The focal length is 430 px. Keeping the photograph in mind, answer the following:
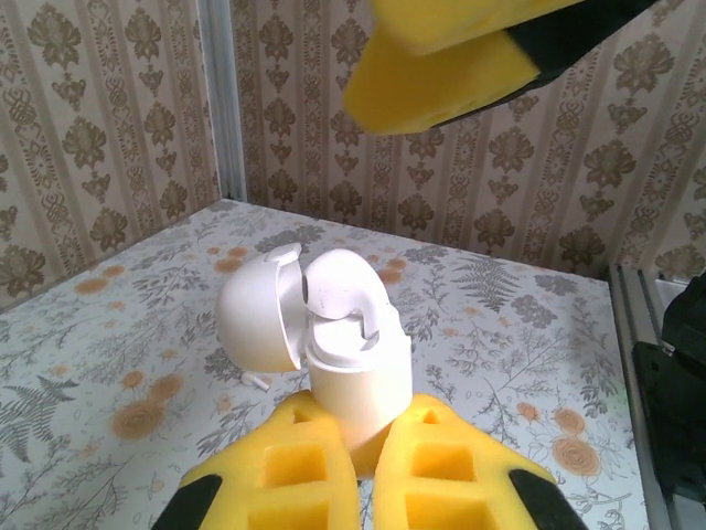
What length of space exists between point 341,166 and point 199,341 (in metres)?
0.44

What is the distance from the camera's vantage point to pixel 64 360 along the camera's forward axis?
1.501ft

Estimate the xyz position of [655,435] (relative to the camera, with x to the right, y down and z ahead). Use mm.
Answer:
(277, 157, 394)

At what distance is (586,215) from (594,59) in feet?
0.74

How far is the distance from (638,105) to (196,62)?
0.71 m

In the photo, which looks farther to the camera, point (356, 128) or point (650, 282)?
point (356, 128)

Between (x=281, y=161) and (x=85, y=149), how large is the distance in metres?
0.34

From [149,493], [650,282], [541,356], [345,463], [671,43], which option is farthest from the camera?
[650,282]

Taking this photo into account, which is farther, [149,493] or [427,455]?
[149,493]

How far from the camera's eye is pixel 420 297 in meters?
0.59

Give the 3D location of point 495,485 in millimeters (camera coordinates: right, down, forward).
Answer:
(21, 33, 64)

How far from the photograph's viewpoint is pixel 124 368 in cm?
45.2

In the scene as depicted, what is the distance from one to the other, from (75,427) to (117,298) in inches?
8.29

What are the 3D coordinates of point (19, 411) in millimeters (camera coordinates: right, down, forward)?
(-316, 136, 398)

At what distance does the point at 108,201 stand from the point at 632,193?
2.622 feet

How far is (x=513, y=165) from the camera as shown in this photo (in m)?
0.68

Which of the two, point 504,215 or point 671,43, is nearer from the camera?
point 671,43

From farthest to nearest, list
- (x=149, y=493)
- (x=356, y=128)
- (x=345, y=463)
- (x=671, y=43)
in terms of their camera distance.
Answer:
(x=356, y=128), (x=671, y=43), (x=149, y=493), (x=345, y=463)

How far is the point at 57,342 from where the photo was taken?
18.95 inches

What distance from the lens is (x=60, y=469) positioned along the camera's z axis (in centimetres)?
35.0

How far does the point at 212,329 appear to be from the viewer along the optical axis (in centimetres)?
51.4

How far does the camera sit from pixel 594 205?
661mm

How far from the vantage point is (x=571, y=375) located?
0.47 meters
